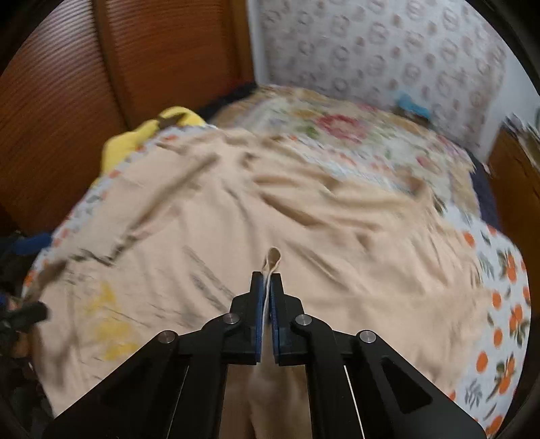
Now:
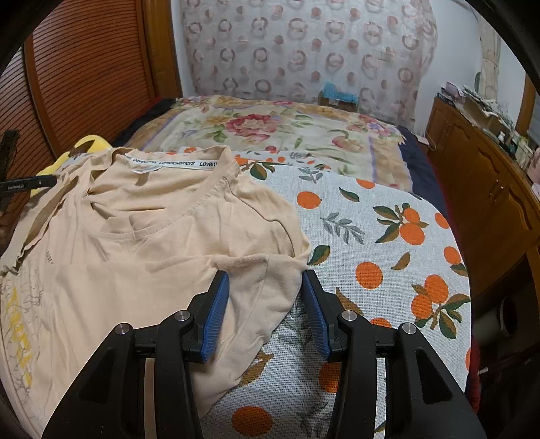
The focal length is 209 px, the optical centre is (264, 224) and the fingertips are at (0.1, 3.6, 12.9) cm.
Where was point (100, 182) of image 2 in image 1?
[263, 170]
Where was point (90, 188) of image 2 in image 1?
[252, 174]
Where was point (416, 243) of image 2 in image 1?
[513, 282]
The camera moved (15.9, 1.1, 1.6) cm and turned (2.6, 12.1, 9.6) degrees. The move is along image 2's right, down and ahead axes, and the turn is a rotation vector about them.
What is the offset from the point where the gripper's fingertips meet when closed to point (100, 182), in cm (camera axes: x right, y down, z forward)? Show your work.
Match in image 1: (263, 170)
Lens distortion: too large to triangulate
Depth ~ 20.4 cm
Right of the camera ~ -21.2 cm
Down from the camera ~ -5.3 cm
Offset = (right, down, depth) - fingertips = (-21.2, -5.3, 20.4) - (0.1, 3.6, 12.9) = (-21.3, -8.9, 7.5) cm
Would the fingertips close on that exact spot? no
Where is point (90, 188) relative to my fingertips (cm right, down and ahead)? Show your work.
Match in image 1: (252, 174)
Lens distortion: too large to triangulate
Depth ~ 20.0 cm
Right of the camera ~ -22.8 cm
Down from the camera ~ -4.7 cm
Offset = (right, down, depth) - fingertips = (-22.8, -4.7, 20.0) - (0.1, 3.6, 12.9) = (-22.9, -8.3, 7.1) cm
Would the fingertips close on that exact spot? no
